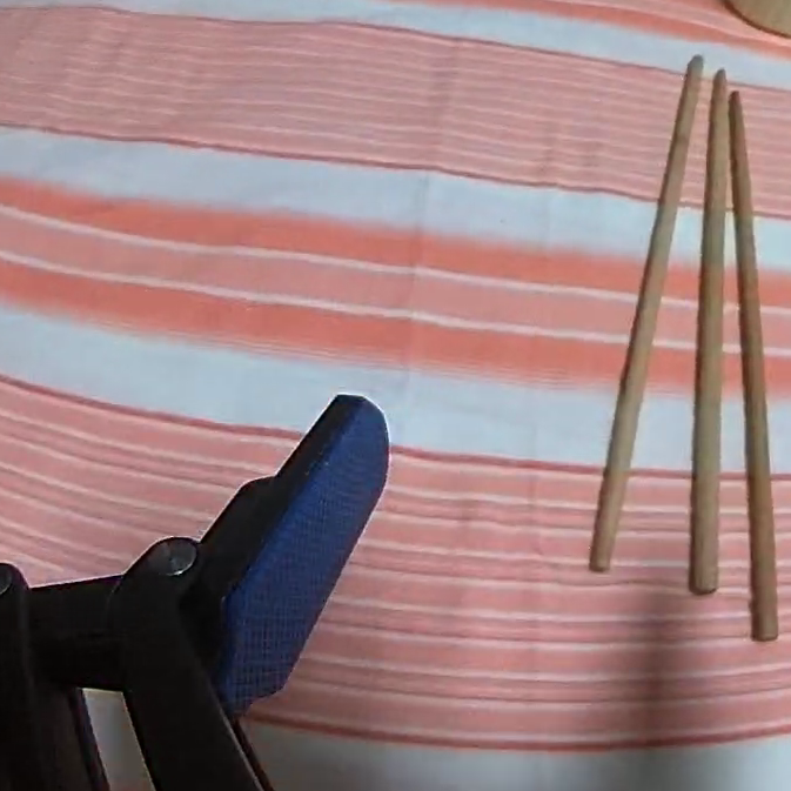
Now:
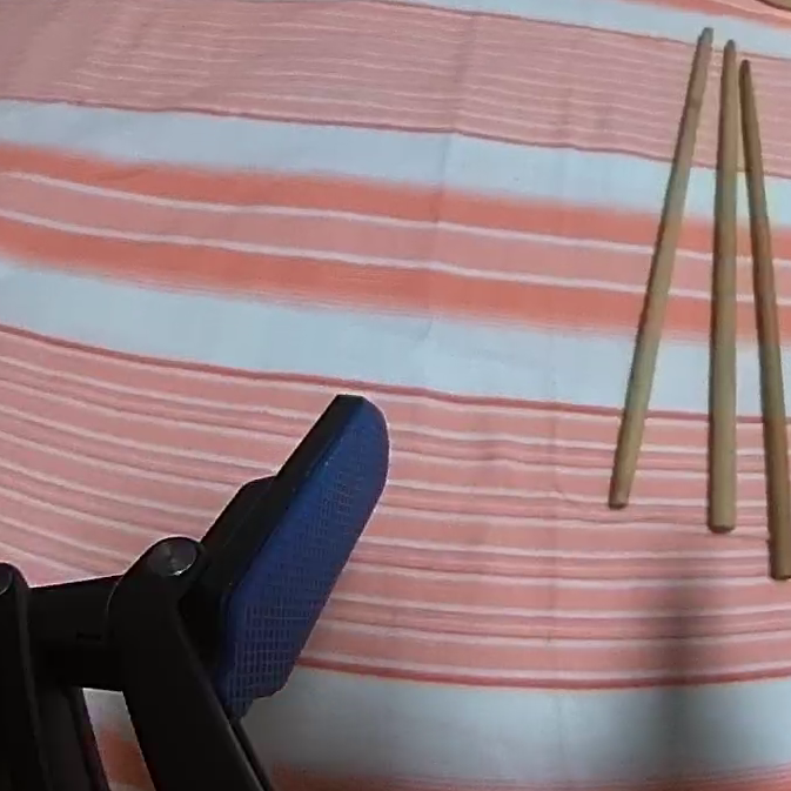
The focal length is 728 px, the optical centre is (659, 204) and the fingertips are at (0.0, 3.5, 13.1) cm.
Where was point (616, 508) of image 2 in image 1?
[597, 570]
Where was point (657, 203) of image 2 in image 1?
[642, 247]
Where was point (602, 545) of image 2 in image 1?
[582, 608]
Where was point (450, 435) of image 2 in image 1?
[428, 494]
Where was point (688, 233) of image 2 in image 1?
[673, 279]
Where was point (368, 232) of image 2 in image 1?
[345, 276]
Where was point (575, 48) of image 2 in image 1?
[560, 78]
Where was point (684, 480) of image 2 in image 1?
[666, 540]
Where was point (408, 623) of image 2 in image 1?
[386, 685]
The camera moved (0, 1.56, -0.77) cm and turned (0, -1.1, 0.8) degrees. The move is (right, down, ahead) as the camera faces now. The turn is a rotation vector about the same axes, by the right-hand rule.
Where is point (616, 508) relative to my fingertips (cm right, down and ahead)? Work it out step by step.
Match in image 1: (597, 570)
Lens distortion: too large to triangulate
Depth ≈ 18.5 cm
Right of the camera ≈ -1.2 cm
Down from the camera ≈ 8.2 cm
From the fingertips = (right, down, depth) − fingertips = (-1.2, 8.2, 18.5) − (0.0, 3.5, 13.1) = (-1.2, 4.7, 5.4) cm
If I closed now, would that point be between the fingertips? no
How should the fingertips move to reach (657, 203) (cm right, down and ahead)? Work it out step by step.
Match in image 1: (642, 247)
Lens distortion: small
Without the rotation = (642, 247) rotated by (0, 1.1, -0.8) degrees = (657, 247)
Disparity in y = 247 − 203 = 44 px
Pixels from centre = 247 − 204 = 43 px
Depth = (focal length × move down − pixels from centre × move ahead) / disparity = (728 × 1.56 − 43 × (-0.77)) / 44 = (1135.68 − (-33.11)) / 44 = 1168.79 / 44 = 26.6 cm
Right of the camera = (x − centre x) × depth / focal length = (657 − 659) × 26.6 / 728 = -0.1 cm
Down from the camera = (y − centre y) × depth / focal length = (203 − 204) × 26.6 / 728 = 0.0 cm
From the fingertips = (right, down, depth) − fingertips = (-0.1, 0.0, 26.6) − (0.0, 3.5, 13.1) = (-0.1, -3.5, 13.5) cm
If I closed now, would that point be between the fingertips? no
